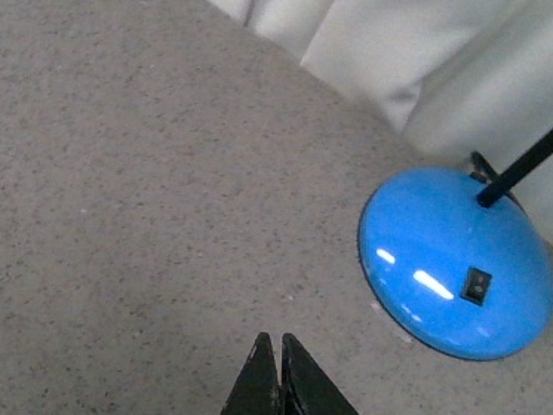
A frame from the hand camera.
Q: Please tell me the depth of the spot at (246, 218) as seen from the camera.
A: ~386mm
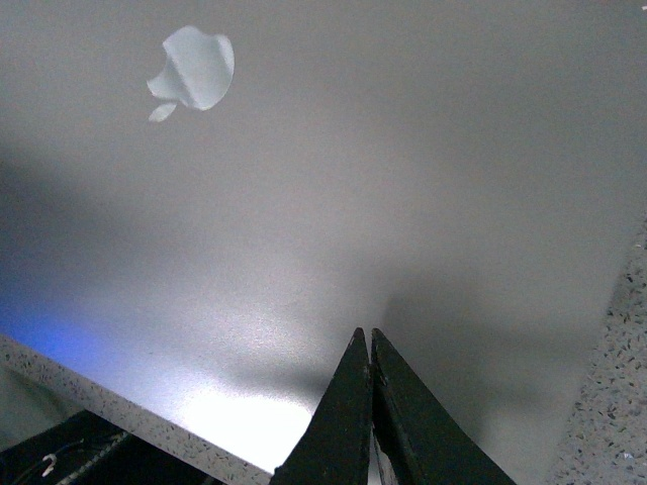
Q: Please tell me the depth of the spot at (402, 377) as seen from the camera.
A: ~79mm
